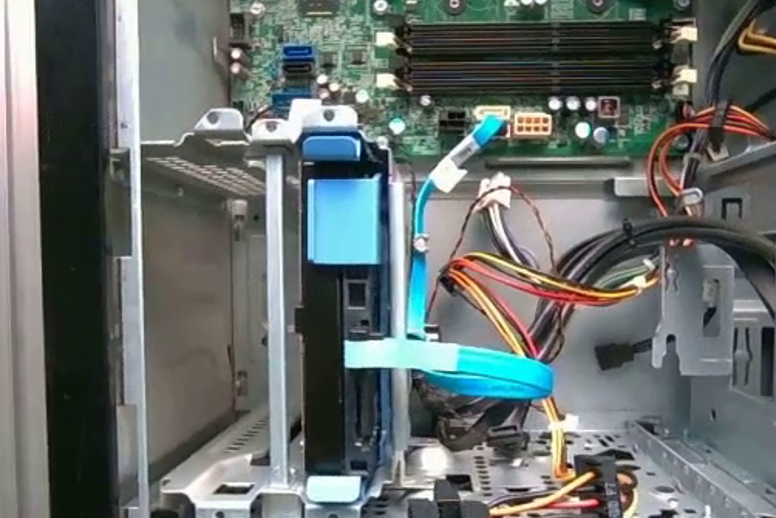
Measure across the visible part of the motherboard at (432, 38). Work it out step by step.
True size: about 23.3 cm
Opposite edges: (231, 38), (691, 38)
Size in the image = 691 - 231 = 460 px
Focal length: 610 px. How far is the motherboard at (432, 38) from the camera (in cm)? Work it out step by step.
Distance = focal length * true size / size in the image = 610 * 23.3 / 460 = 30.9 cm
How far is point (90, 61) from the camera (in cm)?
17.1
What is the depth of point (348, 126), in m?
0.184
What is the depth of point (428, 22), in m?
0.317
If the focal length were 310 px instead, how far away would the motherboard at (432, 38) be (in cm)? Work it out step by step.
Distance = focal length * true size / size in the image = 310 * 23.3 / 460 = 15.7 cm
